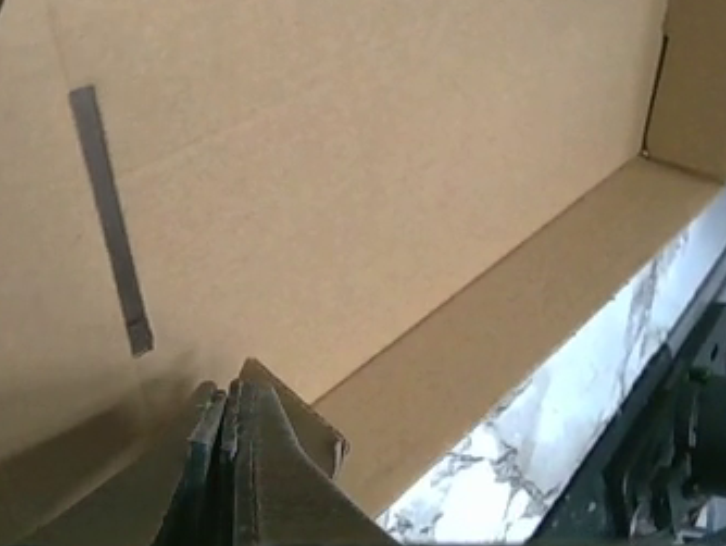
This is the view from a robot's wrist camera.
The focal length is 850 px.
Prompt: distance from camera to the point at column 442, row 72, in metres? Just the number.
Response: 0.212

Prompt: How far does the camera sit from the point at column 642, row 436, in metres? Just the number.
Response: 0.405

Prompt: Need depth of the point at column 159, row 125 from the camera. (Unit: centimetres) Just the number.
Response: 15.3

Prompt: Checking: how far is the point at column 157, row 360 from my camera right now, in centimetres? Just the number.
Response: 16.5

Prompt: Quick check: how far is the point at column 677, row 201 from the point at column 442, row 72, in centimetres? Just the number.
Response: 11.4

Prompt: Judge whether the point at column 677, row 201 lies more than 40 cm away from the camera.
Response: No.

